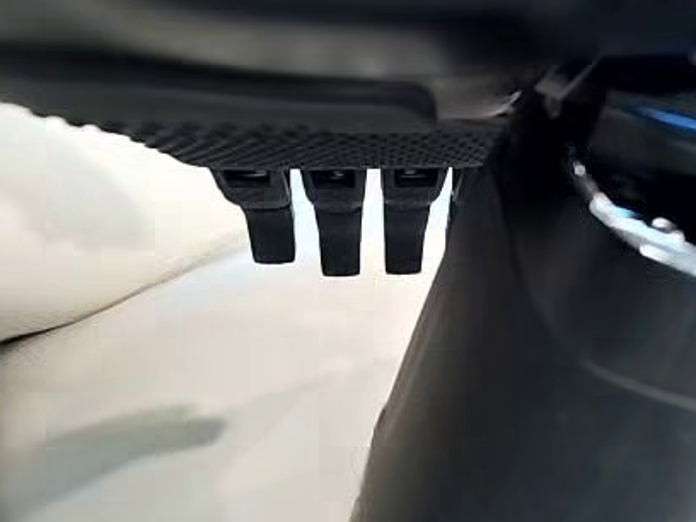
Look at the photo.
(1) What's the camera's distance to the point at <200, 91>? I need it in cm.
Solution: 6 cm.
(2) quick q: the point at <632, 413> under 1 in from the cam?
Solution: No.
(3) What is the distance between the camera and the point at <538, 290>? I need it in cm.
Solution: 6 cm.
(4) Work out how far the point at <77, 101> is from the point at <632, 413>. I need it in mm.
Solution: 78 mm.
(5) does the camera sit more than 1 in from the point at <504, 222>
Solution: Yes.
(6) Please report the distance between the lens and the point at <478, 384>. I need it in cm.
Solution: 7 cm.
